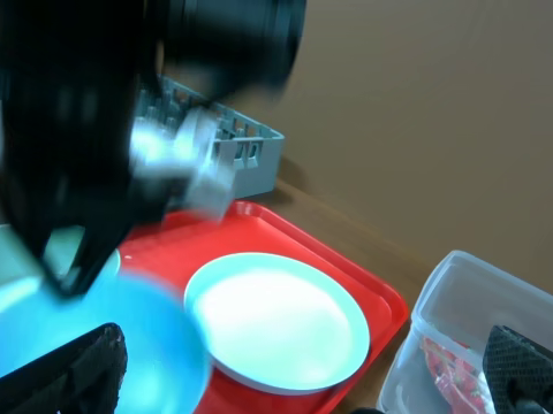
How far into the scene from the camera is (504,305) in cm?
38.2

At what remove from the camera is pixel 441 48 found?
531 millimetres

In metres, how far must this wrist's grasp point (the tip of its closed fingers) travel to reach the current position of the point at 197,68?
0.13

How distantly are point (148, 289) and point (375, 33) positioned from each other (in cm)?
52.2

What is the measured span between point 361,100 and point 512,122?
233 mm

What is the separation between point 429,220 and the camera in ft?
1.94

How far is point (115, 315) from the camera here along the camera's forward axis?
27.1 cm

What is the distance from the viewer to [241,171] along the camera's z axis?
0.60 meters

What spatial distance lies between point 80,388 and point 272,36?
0.14 metres

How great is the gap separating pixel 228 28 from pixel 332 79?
52.0 cm

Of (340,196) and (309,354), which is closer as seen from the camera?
(309,354)

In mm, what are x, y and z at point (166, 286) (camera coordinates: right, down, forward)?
(-109, 80, 384)

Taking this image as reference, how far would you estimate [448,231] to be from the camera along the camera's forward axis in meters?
0.58

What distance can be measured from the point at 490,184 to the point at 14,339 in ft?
1.86

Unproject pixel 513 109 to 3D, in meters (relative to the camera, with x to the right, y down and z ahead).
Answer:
(0.330, -0.136, 0.492)

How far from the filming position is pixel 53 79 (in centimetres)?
15.9

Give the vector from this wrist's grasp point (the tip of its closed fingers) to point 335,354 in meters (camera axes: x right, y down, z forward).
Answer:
(0.050, 0.107, 0.258)

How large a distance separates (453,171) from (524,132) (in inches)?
4.29

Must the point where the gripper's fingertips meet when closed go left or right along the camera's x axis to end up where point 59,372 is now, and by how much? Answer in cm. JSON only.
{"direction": "left", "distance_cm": 4.8}

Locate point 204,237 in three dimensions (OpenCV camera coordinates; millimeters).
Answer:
(-90, 39, 485)

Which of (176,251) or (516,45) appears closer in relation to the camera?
(176,251)

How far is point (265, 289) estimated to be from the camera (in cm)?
41.9

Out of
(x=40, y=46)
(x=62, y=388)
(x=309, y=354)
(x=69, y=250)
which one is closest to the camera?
(x=62, y=388)

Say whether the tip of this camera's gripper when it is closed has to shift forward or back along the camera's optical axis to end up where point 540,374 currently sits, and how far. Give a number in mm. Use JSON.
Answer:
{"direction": "back", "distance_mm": 25}

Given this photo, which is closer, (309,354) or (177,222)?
(309,354)

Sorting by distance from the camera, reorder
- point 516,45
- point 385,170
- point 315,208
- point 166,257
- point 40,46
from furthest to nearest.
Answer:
point 315,208 → point 385,170 → point 516,45 → point 166,257 → point 40,46

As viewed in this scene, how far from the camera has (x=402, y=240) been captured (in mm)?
625
